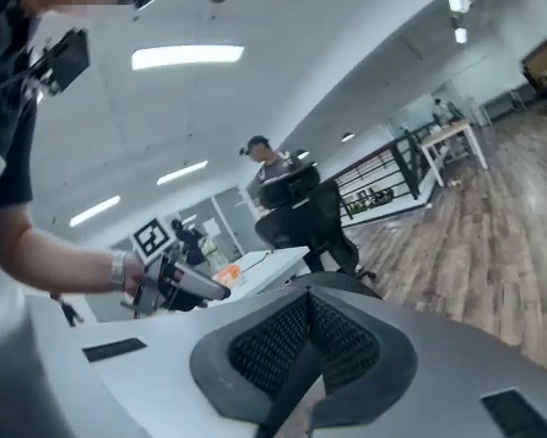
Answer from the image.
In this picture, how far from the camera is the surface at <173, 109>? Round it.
310cm.
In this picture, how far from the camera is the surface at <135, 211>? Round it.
457cm.
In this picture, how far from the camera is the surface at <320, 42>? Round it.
196cm.
